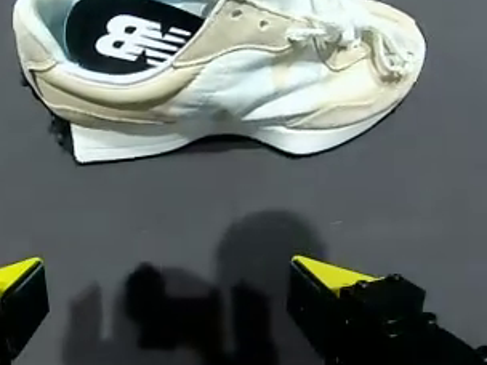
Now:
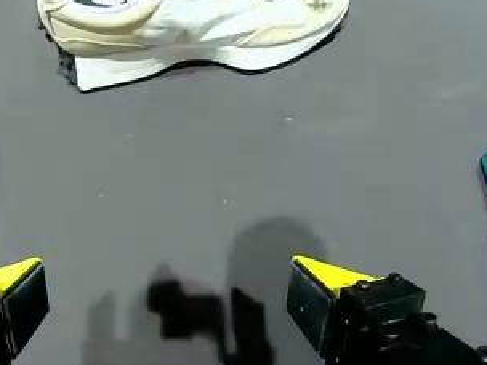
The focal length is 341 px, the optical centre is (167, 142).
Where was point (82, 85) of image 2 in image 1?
[79, 157]
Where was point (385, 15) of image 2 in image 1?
[447, 78]
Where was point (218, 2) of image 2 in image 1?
[274, 74]
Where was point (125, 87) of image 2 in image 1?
[135, 163]
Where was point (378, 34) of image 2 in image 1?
[440, 105]
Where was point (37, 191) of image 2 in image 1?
hidden
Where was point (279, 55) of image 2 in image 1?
[335, 137]
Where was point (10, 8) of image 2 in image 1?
out of view
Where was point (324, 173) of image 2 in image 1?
hidden
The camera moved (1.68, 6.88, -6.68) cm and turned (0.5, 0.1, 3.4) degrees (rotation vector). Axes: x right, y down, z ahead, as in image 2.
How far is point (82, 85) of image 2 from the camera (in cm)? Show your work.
Same point in image 1: (79, 157)
Lens distortion: small
With the camera's turn undone = (79, 157) rotated by (-0.5, -0.1, -3.4) degrees = (79, 165)
Disparity in y = 165 - 85 = 80 px
Pixels from centre = 165 - 142 = 23 px
Depth = (focal length * move down - pixels from centre * move ahead) / disparity = (341 * 6.88 - 23 * (-6.68)) / 80 = (2346.08 - (-153.64)) / 80 = 2499.72 / 80 = 31.2 cm
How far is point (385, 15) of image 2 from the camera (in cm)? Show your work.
Same point in image 1: (447, 78)
Lens distortion: too large to triangulate
Depth: about 30.6 cm
